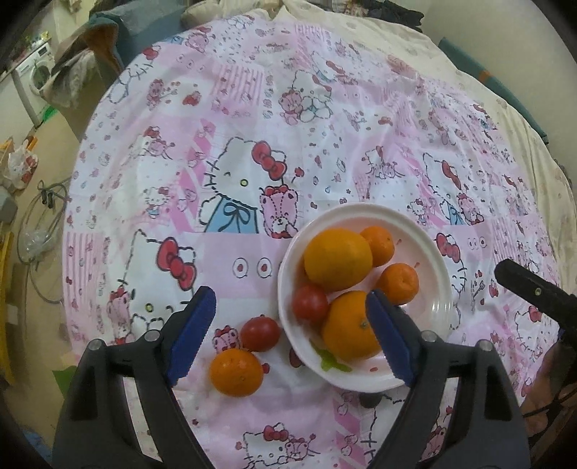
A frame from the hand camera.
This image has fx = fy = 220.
<question>Let me know the depth of the white plate at (438, 307). Tell me briefly.</question>
<answer>Close to 202 mm.</answer>
<question>is the red tomato at (309, 302) thinner than 20 mm across
(yes/no)</question>
<answer>No.</answer>
<question>checking depth order, the biggest at (338, 260) or the orange at (236, 372) nearer the camera? Tell me briefly.</question>
<answer>The orange, it seems.</answer>
<question>How much distance separates the camera from the cloth at (252, 126)? Answer in a sentence.</question>
<answer>It's about 277 mm away.</answer>
